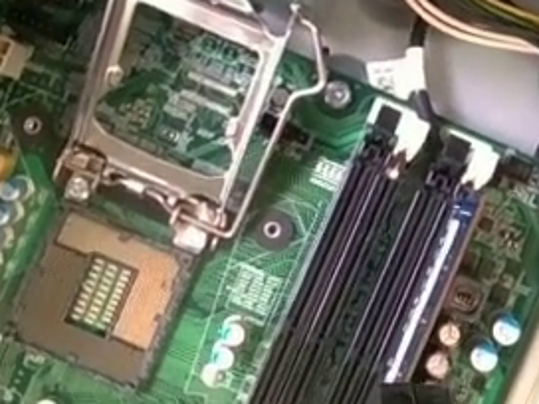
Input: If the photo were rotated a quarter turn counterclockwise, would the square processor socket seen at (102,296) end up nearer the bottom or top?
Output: bottom
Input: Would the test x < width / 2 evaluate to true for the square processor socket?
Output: yes
